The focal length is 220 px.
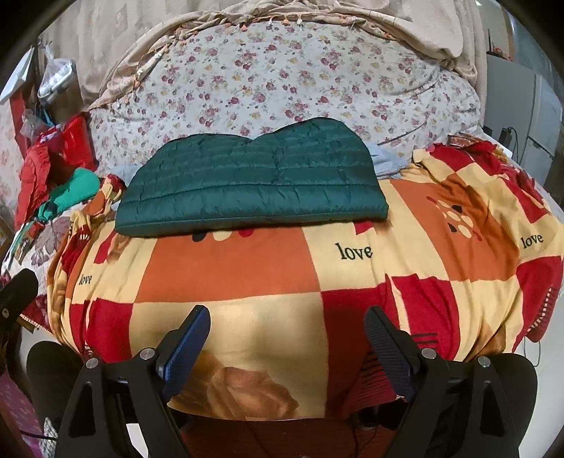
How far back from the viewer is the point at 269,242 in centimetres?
31.0

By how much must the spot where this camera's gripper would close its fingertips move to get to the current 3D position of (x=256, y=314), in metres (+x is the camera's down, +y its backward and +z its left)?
(0.037, -0.110, 0.033)

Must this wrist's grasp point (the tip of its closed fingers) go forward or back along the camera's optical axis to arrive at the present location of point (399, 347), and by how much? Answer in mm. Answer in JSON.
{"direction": "back", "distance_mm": 57}

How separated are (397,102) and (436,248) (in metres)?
0.538

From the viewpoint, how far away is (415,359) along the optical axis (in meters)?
0.064

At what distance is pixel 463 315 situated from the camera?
20.8cm

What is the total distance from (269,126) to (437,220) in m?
0.476

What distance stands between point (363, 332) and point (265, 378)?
0.392ft

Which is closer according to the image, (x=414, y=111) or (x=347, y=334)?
(x=347, y=334)

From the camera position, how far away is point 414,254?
0.266 metres

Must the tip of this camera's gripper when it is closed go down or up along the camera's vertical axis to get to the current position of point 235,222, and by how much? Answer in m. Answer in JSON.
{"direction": "up", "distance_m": 0.076}

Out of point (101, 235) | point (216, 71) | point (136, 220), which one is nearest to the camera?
point (136, 220)

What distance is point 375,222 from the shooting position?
12.29 inches

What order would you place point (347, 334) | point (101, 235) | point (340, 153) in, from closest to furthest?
point (347, 334) < point (340, 153) < point (101, 235)

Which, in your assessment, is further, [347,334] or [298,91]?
[298,91]

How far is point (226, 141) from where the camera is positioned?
1.278 feet

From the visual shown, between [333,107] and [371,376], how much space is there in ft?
2.089

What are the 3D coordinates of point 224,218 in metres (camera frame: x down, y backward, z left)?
(-0.045, -0.296, 0.084)

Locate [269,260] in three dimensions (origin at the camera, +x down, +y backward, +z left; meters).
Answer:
(0.014, -0.287, 0.019)

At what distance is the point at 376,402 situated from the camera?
0.632 feet

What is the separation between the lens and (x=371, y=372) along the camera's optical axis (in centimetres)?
19.5

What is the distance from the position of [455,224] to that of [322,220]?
0.912 ft

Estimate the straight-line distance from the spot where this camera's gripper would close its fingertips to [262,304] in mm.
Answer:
123

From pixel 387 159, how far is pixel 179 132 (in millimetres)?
597

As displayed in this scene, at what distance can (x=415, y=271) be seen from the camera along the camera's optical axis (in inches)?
9.73

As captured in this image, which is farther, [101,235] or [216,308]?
[101,235]

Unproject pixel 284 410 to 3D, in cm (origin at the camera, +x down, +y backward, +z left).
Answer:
(20.1, -21.9, -0.1)
